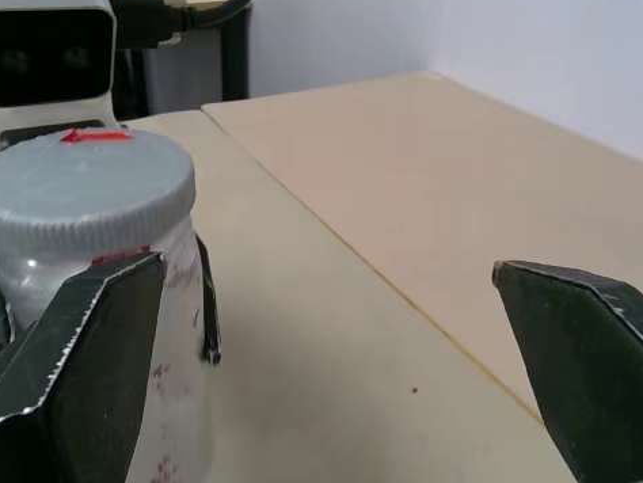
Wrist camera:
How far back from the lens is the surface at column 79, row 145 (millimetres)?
131 millimetres
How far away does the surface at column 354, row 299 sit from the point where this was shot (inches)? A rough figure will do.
15 inches
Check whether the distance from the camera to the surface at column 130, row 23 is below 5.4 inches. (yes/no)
no
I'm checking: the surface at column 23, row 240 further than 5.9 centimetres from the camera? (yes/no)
yes
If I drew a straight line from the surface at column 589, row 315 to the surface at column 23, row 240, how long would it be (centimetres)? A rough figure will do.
10 centimetres
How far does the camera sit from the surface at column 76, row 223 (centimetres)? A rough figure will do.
10 centimetres
